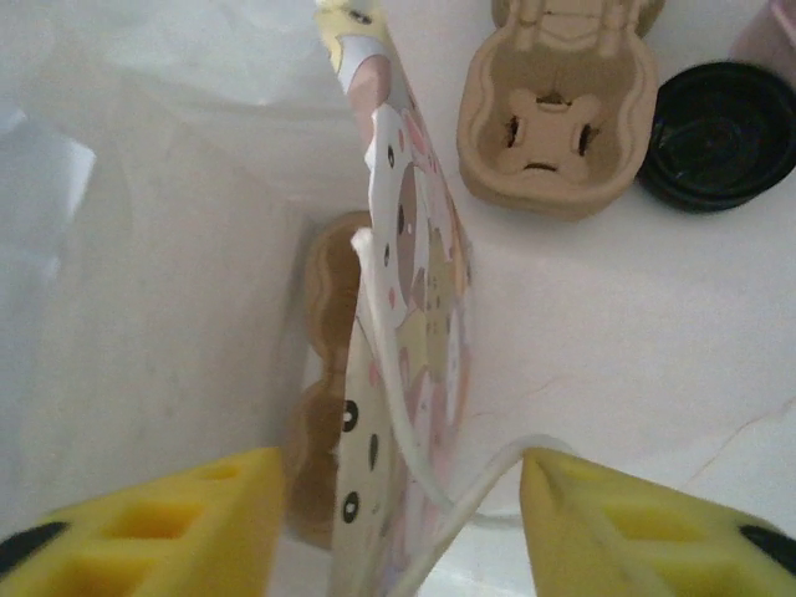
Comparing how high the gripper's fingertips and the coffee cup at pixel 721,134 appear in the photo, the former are lower.
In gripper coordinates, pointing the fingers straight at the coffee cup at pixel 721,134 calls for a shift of 8.0 inches to the right and 1.1 inches up.
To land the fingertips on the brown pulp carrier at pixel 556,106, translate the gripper 3.9 inches to the right, 1.7 inches up and 10.5 inches forward.
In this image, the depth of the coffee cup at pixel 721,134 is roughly 12.1 inches.
